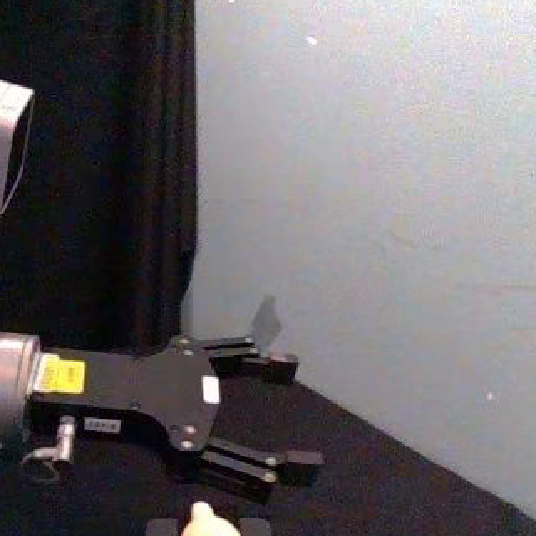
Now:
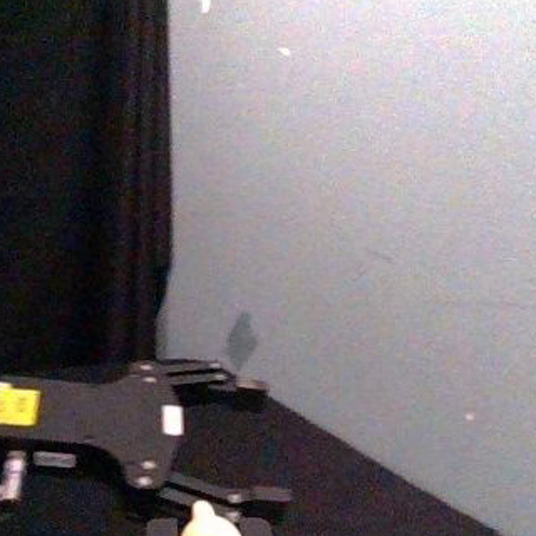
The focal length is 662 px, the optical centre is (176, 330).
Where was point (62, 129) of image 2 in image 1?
[90, 118]
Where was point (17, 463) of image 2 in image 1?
[69, 427]
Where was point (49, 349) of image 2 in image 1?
[76, 332]
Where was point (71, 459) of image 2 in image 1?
[116, 425]
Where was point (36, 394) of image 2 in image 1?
[83, 364]
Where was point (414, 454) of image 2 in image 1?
[434, 432]
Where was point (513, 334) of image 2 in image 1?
[531, 315]
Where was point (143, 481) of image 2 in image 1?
[185, 444]
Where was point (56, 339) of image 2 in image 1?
[83, 322]
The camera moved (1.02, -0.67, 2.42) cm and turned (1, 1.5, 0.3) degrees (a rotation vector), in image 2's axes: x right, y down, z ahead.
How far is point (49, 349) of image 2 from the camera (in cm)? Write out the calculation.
Match in image 1: (76, 332)
Lens distortion: small
Without the rotation = (76, 332) rotated by (-1, -1.5, -0.3) degrees = (58, 344)
Parallax in x = 58 - 49 = 9 px, too small to triangulate
Depth: about 95.6 cm
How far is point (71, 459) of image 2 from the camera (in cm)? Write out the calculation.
Match in image 1: (116, 425)
Lens distortion: small
Without the rotation = (116, 425) rotated by (-1, -1.5, -0.3) degrees = (99, 437)
Parallax in x = 99 - 71 = 28 px
Pixels from centre = 99 - 176 = -77 px
Depth = (focal length * move right - pixels from centre * move ahead) / parallax = (662 * 1.02 - (-77) * 2.42) / 28 = (675.24 - (-186.34)) / 28 = 861.58 / 28 = 30.8 cm
